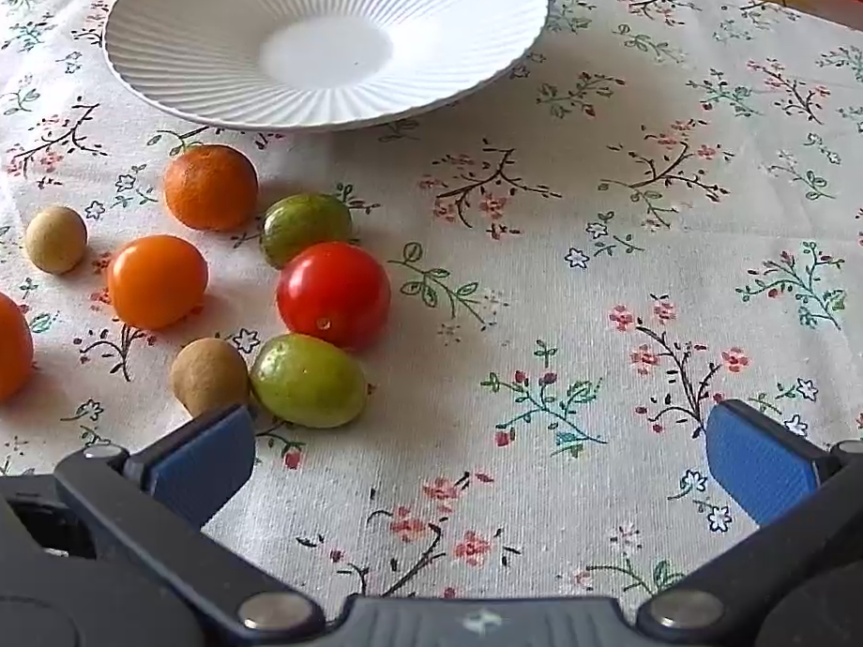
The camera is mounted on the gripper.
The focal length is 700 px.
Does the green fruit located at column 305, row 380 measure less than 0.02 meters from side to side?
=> No.
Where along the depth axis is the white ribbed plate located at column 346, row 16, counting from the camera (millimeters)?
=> 359 millimeters.
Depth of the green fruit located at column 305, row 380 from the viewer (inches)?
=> 7.8 inches.
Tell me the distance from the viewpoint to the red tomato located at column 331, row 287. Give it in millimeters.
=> 215 millimeters.
